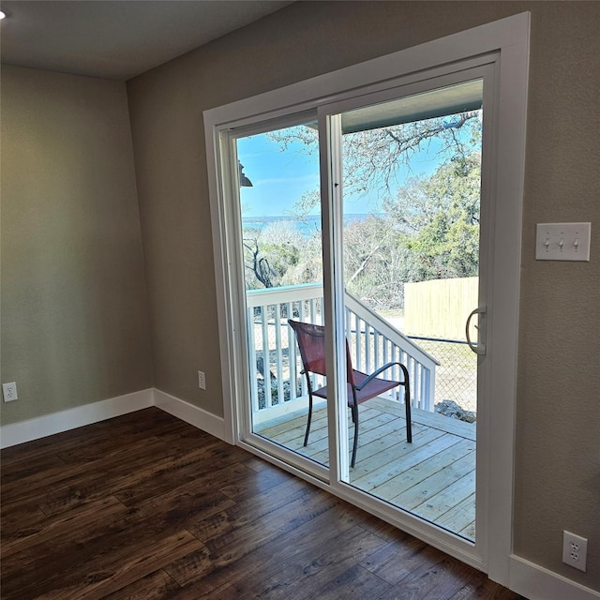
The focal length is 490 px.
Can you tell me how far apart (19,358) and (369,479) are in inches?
94.2

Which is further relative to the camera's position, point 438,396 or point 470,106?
point 438,396

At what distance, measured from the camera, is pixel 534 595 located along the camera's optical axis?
180 cm

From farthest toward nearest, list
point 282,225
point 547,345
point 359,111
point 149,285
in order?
point 149,285
point 282,225
point 359,111
point 547,345

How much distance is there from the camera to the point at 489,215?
1.76m

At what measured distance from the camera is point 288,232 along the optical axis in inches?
110

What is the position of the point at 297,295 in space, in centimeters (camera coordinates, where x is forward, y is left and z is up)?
(292, 1, 2)

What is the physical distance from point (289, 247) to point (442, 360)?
110cm

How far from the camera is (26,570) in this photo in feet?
6.82

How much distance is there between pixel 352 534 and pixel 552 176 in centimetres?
169

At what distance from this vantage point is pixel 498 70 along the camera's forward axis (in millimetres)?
1676

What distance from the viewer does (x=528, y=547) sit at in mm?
1818

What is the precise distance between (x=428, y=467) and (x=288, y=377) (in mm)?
1038

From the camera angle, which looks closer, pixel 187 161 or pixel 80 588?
pixel 80 588

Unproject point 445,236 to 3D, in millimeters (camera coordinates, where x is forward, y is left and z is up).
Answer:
(2018, -597, 259)

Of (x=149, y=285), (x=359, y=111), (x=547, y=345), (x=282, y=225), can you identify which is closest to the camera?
(x=547, y=345)

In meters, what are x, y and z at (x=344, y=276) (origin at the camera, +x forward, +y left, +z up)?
(2.43, -0.22, 0.12)

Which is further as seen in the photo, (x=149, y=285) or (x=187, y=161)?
(x=149, y=285)

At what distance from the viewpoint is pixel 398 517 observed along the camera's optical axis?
2262mm

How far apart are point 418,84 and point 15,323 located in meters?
2.85

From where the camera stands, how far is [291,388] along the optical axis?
10.3ft

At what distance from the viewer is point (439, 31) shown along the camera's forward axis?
5.93 ft

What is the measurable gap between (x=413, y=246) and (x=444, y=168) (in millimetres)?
347
